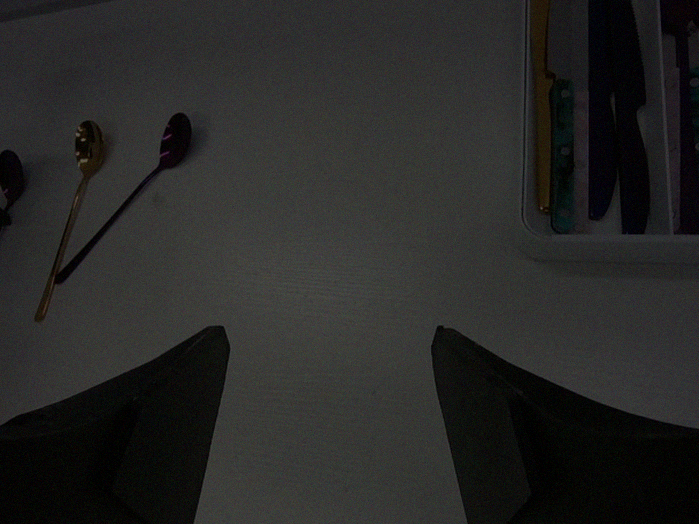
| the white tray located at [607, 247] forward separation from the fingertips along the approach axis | 4.2 inches. |
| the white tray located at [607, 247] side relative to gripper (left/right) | Right. |
